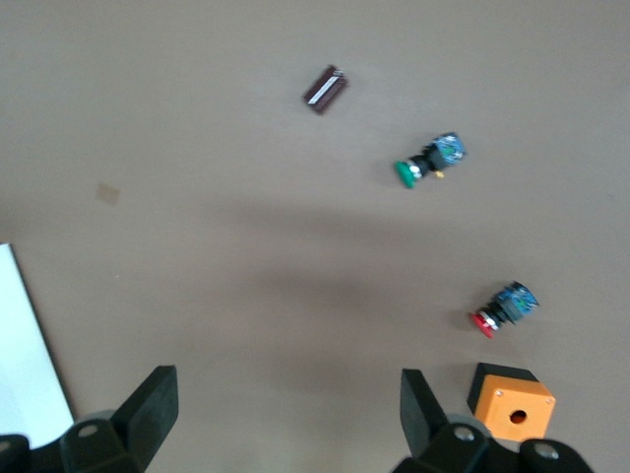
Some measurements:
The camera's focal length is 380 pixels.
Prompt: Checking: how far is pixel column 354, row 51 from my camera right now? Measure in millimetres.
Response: approximately 457 mm

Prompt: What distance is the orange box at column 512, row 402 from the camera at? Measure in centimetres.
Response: approximately 48.3 cm

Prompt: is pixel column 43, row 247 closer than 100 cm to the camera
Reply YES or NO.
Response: YES

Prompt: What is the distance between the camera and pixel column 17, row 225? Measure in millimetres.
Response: approximately 528 mm

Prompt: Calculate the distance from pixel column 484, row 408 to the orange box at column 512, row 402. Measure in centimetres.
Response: approximately 3.6 cm

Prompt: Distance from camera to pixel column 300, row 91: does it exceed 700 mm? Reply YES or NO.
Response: NO

